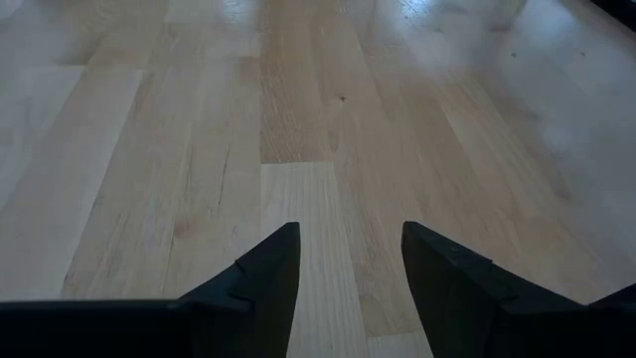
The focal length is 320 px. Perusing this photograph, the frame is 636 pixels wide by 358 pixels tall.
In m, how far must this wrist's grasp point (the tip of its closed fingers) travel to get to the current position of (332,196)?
0.07

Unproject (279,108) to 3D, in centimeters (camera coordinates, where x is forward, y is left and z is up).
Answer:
(22.6, 2.8, 5.0)

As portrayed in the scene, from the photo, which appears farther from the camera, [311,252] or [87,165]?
[87,165]

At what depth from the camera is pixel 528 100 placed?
0.830 ft

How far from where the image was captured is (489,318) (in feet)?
0.20

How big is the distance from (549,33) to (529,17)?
0.04 metres

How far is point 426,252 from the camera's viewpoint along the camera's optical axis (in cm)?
8.7

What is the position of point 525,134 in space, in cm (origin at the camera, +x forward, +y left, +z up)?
(22.7, -14.5, 3.2)

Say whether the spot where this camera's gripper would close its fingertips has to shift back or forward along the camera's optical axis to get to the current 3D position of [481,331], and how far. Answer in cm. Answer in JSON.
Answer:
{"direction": "back", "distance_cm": 4.6}

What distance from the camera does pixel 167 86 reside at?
23.3cm

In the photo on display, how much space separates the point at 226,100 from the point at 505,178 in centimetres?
19.1

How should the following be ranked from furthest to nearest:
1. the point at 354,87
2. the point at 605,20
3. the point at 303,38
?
the point at 605,20 → the point at 303,38 → the point at 354,87

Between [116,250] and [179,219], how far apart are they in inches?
1.21

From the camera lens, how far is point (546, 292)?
0.204ft

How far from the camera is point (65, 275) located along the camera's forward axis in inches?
5.65

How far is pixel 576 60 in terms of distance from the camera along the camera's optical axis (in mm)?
299

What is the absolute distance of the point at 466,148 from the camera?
8.42 inches

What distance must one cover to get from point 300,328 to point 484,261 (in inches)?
3.49

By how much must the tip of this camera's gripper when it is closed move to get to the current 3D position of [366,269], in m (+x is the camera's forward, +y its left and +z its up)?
(0.047, -0.012, -0.025)

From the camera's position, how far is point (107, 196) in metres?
0.17

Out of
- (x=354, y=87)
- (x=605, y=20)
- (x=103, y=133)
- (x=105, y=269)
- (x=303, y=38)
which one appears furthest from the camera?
(x=605, y=20)

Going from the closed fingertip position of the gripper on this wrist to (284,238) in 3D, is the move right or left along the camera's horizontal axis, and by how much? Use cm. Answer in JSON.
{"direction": "left", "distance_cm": 2.0}

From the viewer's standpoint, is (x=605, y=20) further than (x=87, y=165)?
Yes

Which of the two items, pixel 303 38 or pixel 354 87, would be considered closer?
pixel 354 87

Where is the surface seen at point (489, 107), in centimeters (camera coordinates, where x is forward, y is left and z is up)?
(24.4, -12.8, 5.5)

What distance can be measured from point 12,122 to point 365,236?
227mm

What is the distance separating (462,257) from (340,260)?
0.281 feet
